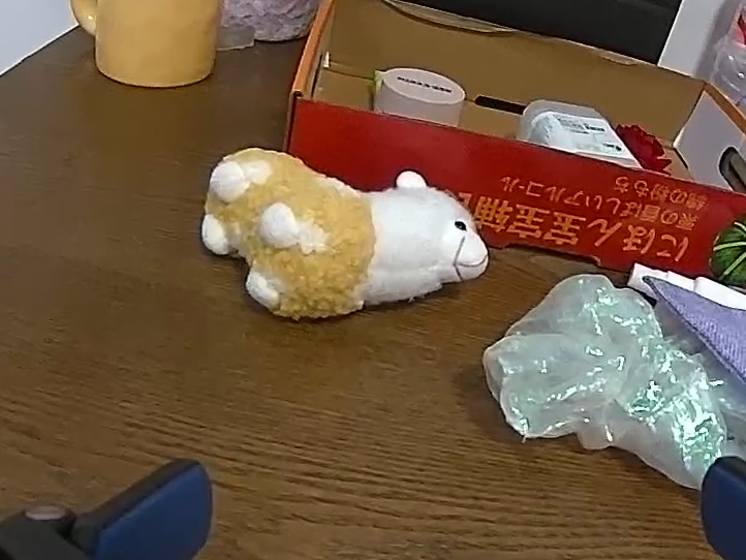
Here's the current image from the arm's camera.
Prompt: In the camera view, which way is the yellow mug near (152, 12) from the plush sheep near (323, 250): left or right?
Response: Left.

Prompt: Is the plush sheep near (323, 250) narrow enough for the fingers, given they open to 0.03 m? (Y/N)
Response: N.

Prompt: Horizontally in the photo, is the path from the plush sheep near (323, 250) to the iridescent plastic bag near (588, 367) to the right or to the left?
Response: Right.

